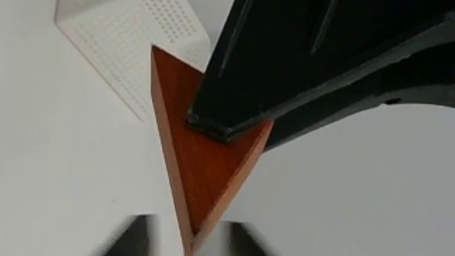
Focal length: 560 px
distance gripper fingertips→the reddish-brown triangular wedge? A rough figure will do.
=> 2 cm.
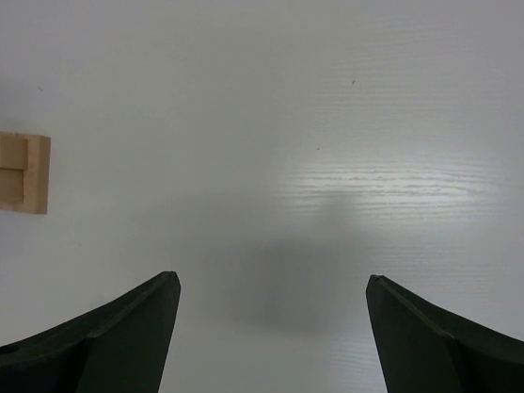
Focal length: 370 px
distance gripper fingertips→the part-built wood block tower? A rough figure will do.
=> 31 cm.
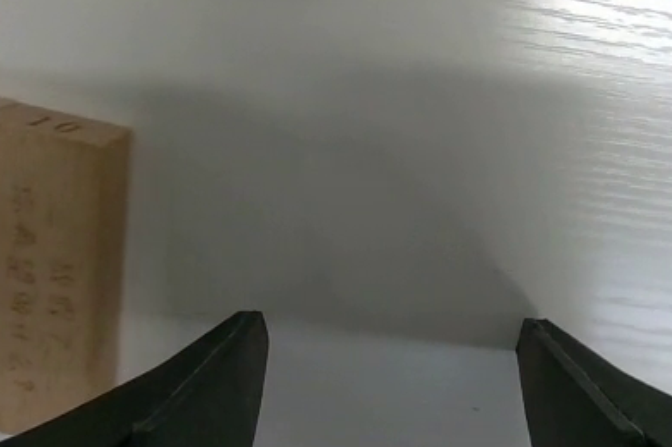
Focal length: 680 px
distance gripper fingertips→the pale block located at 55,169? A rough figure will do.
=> 8 cm.
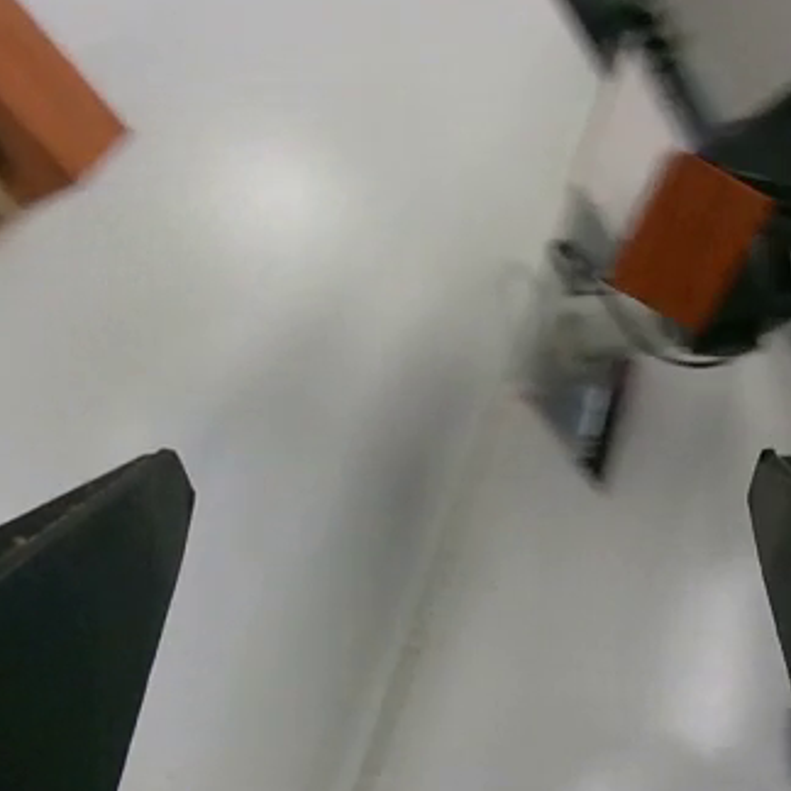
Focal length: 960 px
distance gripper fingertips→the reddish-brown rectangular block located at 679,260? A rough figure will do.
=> 13 cm.
